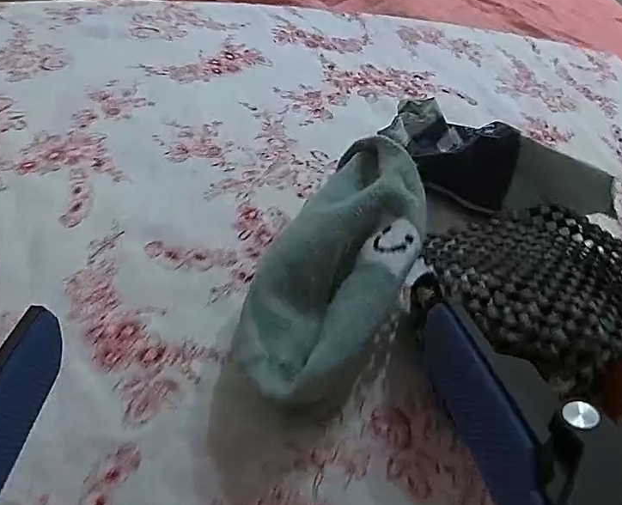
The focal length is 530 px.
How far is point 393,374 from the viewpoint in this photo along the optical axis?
0.17 meters

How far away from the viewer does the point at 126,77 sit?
246 millimetres

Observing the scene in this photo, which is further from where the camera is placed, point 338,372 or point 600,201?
point 600,201

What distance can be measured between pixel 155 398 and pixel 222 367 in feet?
0.08

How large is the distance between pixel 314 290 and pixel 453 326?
57 millimetres

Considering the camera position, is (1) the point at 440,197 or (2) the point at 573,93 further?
(2) the point at 573,93

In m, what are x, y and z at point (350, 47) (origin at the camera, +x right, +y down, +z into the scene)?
(0.026, -0.124, 0.308)

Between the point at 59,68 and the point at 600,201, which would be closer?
the point at 600,201

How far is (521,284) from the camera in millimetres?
165

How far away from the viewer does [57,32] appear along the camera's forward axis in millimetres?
261

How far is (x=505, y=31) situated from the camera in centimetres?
102.4

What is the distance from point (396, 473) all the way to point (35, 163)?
18.0 cm

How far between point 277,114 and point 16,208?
129mm

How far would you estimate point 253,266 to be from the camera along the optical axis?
0.19 meters

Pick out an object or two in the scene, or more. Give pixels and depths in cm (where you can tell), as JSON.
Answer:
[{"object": "grey-green sock", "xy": [335, 270], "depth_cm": 16.1}, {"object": "black mesh cloth", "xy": [593, 297]}]

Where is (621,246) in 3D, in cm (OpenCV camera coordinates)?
(11.5, 0.2, 17.2)

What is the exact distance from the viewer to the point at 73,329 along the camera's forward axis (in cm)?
15.8

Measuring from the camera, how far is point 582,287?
0.528ft
